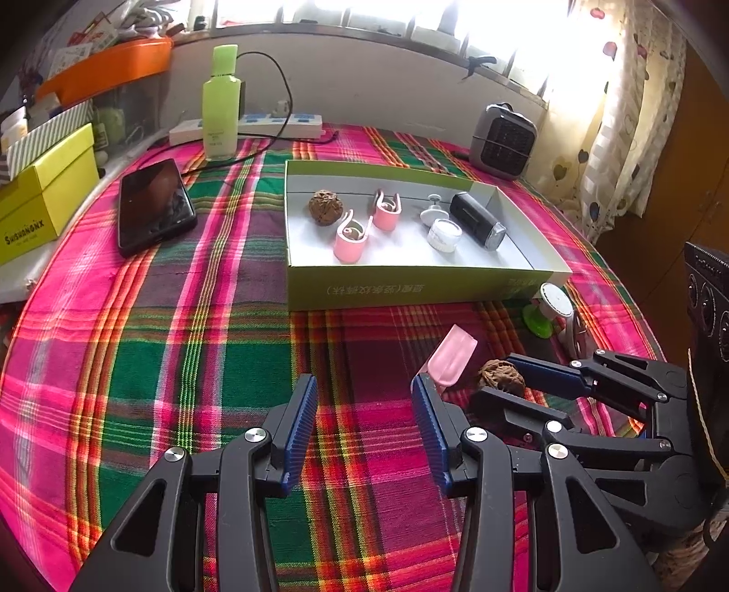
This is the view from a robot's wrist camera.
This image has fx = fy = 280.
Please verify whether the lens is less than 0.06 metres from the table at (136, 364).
no
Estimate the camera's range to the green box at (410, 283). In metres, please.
0.163 metres
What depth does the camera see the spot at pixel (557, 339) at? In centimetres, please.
19.4 centimetres
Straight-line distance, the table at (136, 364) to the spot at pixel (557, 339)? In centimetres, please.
29.9 centimetres
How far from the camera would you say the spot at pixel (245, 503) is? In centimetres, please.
5.0 centimetres
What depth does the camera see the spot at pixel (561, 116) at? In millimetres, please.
477 millimetres
